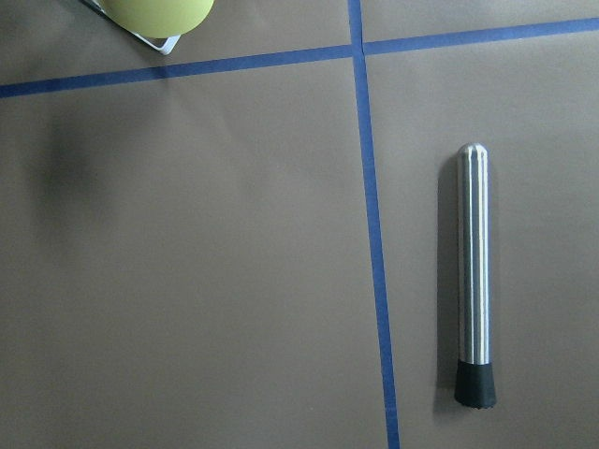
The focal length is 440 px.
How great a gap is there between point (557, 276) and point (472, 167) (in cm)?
11.9

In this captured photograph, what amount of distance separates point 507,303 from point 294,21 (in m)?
0.287

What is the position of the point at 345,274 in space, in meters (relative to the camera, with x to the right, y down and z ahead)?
(0.038, 0.039, 0.361)

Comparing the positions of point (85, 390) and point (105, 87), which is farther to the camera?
point (85, 390)

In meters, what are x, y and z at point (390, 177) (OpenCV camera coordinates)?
(0.074, -0.040, 0.353)

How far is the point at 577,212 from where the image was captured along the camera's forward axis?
0.353 m

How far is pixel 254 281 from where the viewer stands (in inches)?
14.27

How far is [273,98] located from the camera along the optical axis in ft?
1.145

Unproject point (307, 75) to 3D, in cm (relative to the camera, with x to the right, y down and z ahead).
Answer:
(0.6, -12.1, 34.7)

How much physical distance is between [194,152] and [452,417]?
0.311m

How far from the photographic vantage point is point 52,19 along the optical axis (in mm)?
346

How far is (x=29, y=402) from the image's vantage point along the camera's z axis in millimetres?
375

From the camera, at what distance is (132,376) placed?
37.1 centimetres

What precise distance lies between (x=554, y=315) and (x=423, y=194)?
0.493 ft

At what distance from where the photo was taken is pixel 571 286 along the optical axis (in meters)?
0.359

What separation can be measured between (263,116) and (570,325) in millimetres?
307

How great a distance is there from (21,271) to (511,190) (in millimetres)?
411

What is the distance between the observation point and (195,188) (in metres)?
0.356

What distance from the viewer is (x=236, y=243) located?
0.360m
